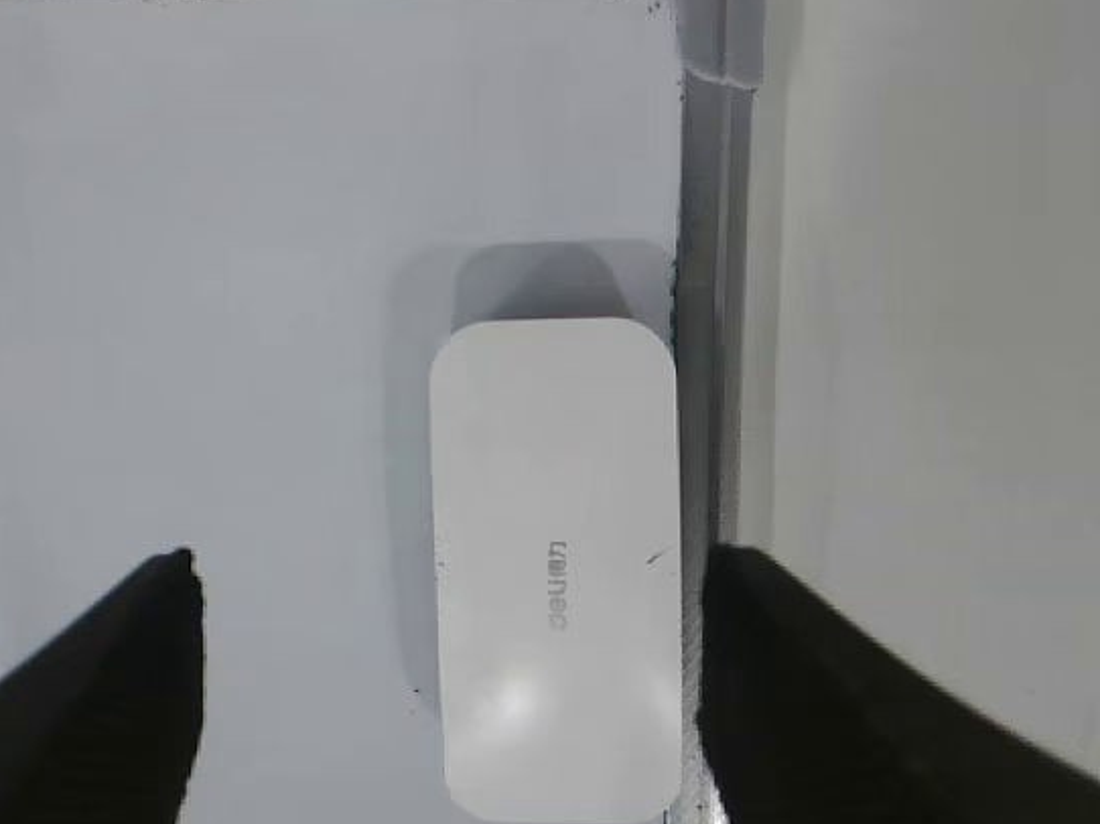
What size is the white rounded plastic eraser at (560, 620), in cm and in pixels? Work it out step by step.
Actual size ~ 14.2 cm
Endpoints: (549, 322), (568, 823)
Size in pixels = sqrt((568 - 549)**2 + (823 - 322)**2) = 501 px
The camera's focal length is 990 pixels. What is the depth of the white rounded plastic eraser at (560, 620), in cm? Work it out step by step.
Distance from the camera = focal length * actual size / size in pixels = 990 * 14.2 / 501 = 28.1 cm
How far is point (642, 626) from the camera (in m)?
0.28
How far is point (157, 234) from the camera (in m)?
0.28
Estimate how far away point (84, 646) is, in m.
0.09
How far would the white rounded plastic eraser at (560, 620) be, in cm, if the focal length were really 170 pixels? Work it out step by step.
Distance from the camera = focal length * actual size / size in pixels = 170 * 14.2 / 501 = 4.8 cm
